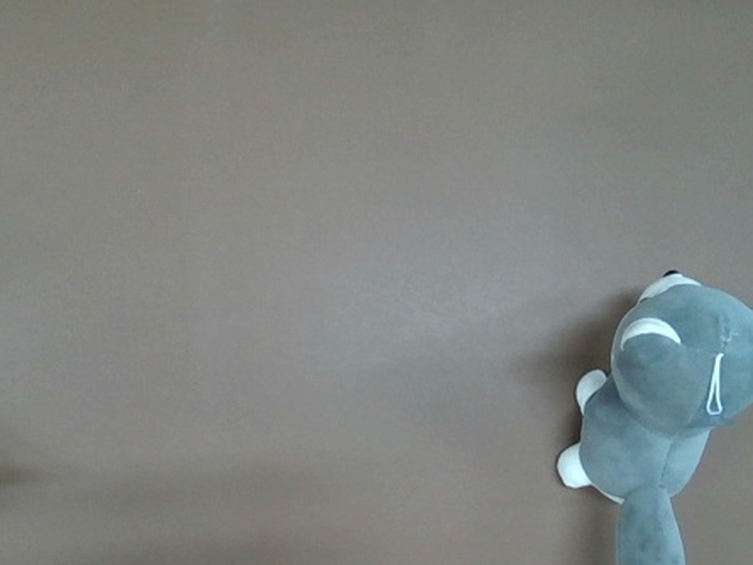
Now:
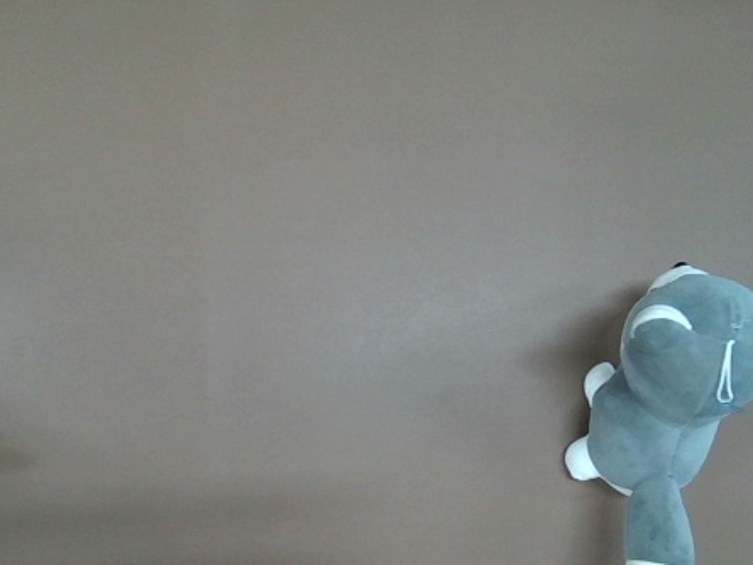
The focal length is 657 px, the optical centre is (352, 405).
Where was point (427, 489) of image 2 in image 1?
[420, 498]
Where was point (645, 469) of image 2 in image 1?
[636, 479]
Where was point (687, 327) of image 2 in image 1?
[676, 340]
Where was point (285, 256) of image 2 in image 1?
[275, 267]
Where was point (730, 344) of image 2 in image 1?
[719, 357]
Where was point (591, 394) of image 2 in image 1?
[583, 402]
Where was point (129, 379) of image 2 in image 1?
[121, 393]
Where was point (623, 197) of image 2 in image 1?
[614, 202]
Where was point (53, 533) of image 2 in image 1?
[49, 546]
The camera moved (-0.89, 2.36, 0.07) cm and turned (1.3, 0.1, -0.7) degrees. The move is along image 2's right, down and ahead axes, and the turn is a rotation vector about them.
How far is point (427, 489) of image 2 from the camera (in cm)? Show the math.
Match in image 1: (420, 498)
Lens distortion: small
Corrected for the turn = (420, 498) rotated by (-1.3, -0.1, 0.7) degrees = (418, 514)
Disparity in y = 514 − 489 = 25 px
Pixels from centre = 514 − 405 = 109 px
Depth = (focal length × move down − pixels from centre × move ahead) / disparity = (657 × 2.36 − 109 × 0.07) / 25 = (1550.52 − 7.63) / 25 = 1542.89 / 25 = 61.7 cm
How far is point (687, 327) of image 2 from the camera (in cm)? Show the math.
Match in image 1: (676, 340)
Lens distortion: small
Corrected for the turn = (676, 340) rotated by (-1.3, -0.1, 0.7) degrees = (675, 359)
Disparity in y = 359 − 327 = 32 px
Pixels from centre = 359 − 405 = -46 px
Depth = (focal length × move down − pixels from centre × move ahead) / disparity = (657 × 2.36 − (-46) × 0.07) / 32 = (1550.52 − (-3.22)) / 32 = 1553.74 / 32 = 48.6 cm
